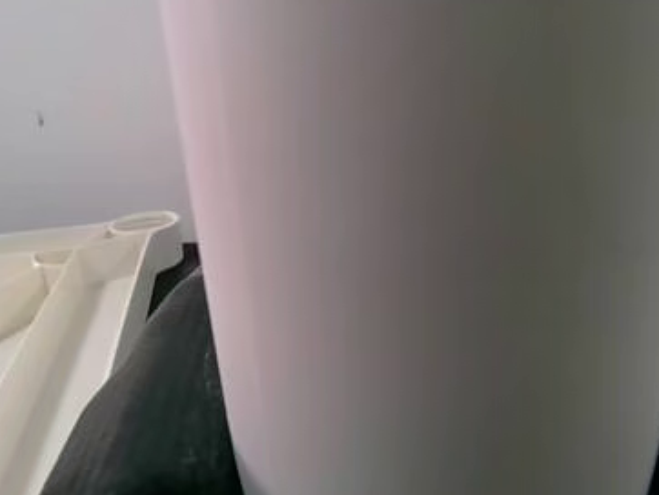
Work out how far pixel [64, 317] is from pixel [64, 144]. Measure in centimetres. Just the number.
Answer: 20.1
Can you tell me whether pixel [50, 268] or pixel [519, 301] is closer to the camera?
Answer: pixel [519, 301]
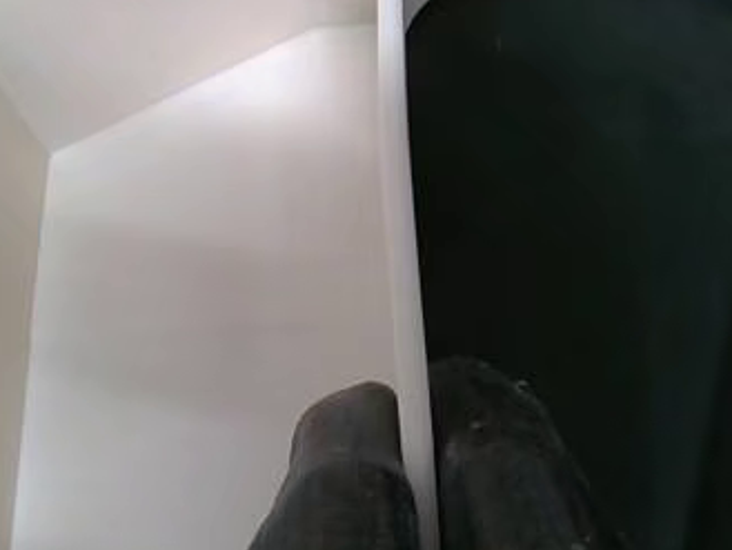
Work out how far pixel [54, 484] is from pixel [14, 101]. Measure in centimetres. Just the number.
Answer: 6.5
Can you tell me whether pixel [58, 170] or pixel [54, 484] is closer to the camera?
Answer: pixel [54, 484]
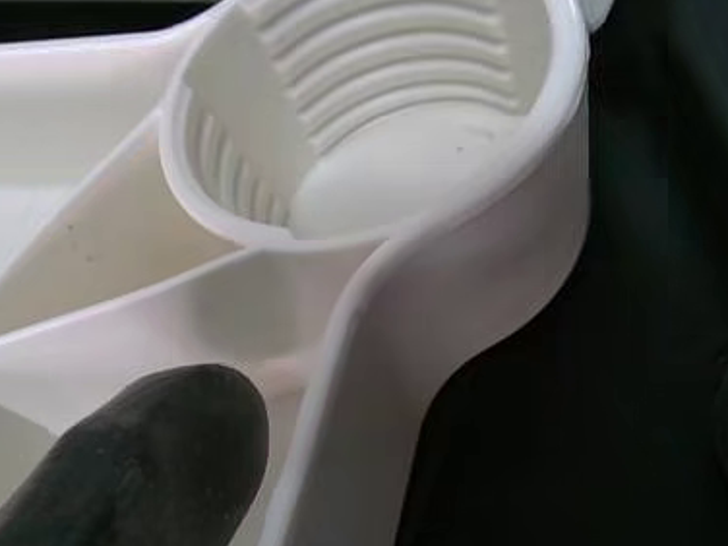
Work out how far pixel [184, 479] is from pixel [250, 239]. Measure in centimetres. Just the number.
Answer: 3.7
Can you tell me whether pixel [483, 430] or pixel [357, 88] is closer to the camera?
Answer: pixel [483, 430]
